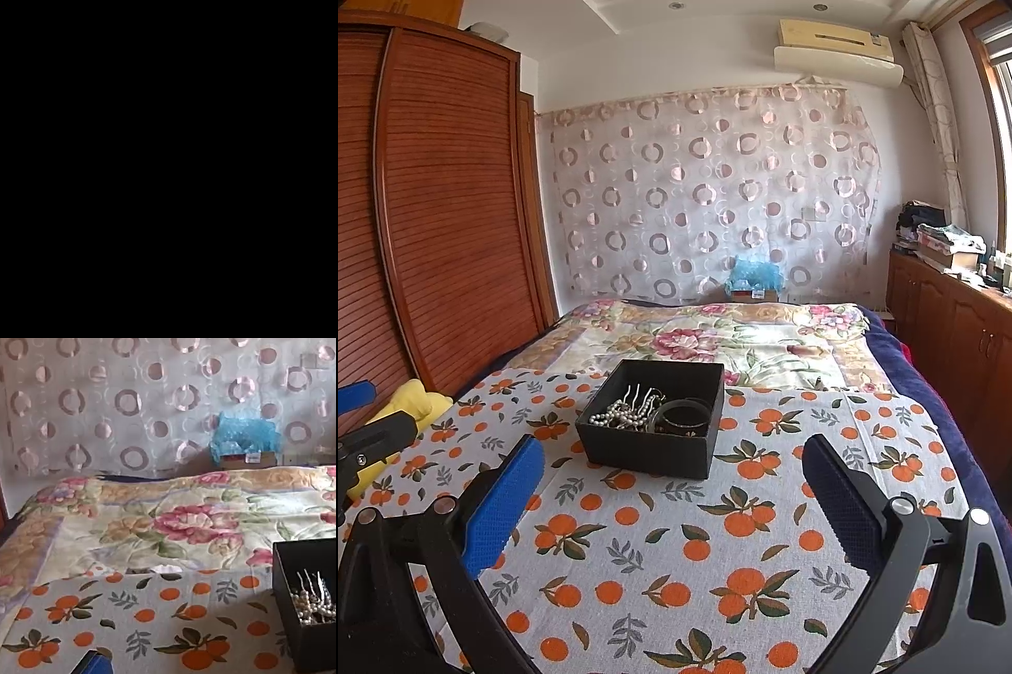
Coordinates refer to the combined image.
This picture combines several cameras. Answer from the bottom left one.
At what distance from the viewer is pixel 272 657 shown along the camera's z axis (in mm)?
309

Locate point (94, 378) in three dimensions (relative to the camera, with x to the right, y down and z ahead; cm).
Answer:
(-42.7, -68.8, 204.1)

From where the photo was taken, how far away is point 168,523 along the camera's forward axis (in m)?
1.23

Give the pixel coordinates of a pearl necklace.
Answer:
(313, 607)

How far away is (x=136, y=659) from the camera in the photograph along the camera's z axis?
0.33 m

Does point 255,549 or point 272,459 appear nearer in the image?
point 255,549

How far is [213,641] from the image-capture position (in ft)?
1.11

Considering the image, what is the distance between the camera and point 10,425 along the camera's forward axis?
2137mm

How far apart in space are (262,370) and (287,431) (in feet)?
1.25

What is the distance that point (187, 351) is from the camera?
1.98 meters

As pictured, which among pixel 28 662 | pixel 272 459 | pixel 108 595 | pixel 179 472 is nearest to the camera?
pixel 28 662

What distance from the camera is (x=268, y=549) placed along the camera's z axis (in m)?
1.00

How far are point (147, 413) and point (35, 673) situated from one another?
6.224 feet

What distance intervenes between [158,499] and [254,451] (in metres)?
0.83

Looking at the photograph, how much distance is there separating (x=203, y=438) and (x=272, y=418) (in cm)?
40.2

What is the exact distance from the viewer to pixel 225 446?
208.4 cm

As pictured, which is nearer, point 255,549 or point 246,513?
point 255,549

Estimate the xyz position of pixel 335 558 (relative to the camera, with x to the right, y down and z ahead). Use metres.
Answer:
(0.170, 0.053, 0.369)
